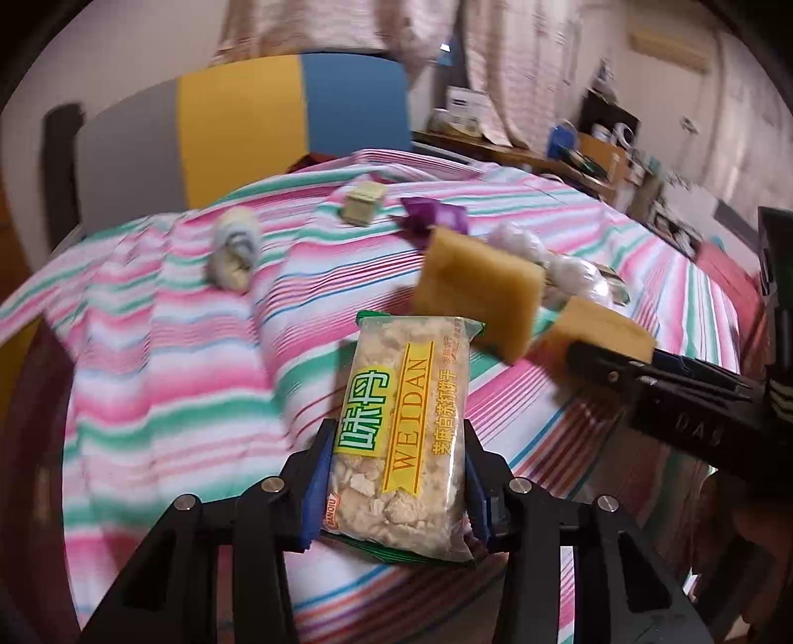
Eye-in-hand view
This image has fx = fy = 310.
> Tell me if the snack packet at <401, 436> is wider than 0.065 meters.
no
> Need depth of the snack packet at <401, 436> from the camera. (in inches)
about 3.8 inches
